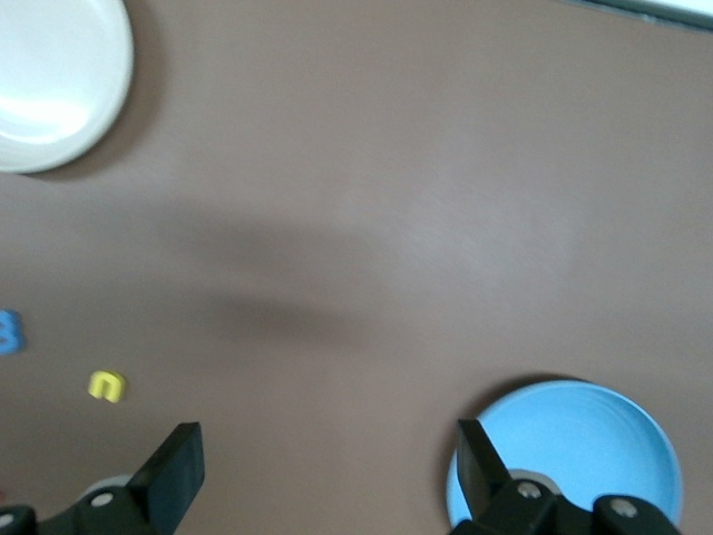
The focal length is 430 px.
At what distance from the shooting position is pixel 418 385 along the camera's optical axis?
1.268 feet

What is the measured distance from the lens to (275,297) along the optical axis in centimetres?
38.2

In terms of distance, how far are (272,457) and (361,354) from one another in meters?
0.12

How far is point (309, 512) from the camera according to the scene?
395 millimetres

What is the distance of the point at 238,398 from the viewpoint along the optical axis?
1.272 feet

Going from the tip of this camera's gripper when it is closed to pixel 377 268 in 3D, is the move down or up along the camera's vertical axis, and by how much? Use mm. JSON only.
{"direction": "up", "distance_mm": 61}

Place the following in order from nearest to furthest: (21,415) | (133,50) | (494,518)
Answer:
1. (494,518)
2. (133,50)
3. (21,415)

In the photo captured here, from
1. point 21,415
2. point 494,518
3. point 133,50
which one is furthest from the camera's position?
point 21,415

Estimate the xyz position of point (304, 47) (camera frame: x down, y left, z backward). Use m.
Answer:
(-0.190, 0.047, -0.367)

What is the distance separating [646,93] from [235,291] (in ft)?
1.30

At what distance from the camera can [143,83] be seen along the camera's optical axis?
0.37 metres

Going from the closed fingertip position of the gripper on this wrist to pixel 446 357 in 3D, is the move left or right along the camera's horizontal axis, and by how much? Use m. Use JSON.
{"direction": "right", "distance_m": 0.088}

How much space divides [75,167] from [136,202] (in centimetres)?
6.2

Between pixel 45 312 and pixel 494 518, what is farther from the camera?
pixel 45 312

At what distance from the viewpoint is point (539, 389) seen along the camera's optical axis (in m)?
0.36

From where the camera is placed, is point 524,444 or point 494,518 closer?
point 494,518

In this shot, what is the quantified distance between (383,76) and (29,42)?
0.30 metres

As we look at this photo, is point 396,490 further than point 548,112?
Yes

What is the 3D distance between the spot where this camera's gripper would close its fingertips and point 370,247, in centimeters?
23.0

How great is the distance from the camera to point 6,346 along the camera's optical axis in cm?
37.9

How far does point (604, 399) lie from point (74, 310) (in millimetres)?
476

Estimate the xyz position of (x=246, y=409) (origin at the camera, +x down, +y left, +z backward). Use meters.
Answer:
(0.127, 0.102, -0.388)

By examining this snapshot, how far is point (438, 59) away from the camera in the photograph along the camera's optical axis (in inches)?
14.45

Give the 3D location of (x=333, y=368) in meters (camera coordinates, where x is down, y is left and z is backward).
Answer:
(0.089, 0.023, -0.386)

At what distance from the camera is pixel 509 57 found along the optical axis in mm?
366

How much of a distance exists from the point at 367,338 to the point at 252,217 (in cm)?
14.6

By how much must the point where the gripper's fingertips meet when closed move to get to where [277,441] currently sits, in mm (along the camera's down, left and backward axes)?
(97, 63, -227)
